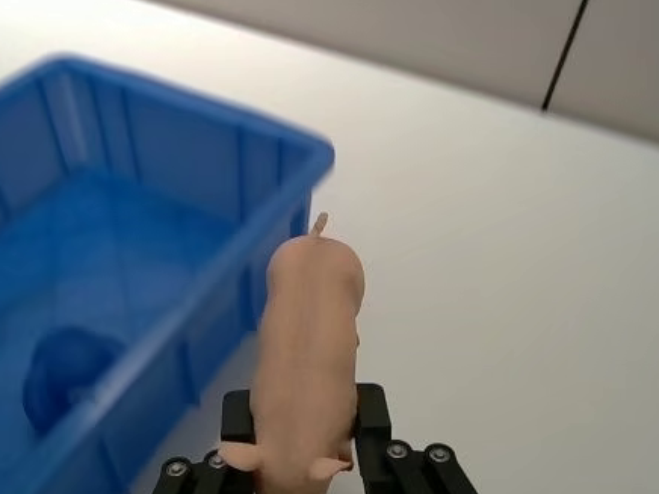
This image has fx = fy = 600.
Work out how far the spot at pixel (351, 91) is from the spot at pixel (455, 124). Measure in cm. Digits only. 8.4
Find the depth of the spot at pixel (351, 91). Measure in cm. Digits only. 46.2
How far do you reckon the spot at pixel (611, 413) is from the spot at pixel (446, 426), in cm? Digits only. 7.7
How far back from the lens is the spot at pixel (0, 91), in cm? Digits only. 29.7
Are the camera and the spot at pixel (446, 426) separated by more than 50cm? No.
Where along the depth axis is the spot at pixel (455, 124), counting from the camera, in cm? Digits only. 43.9
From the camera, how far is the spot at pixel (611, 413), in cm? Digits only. 27.3
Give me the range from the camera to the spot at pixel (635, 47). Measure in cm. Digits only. 41.7
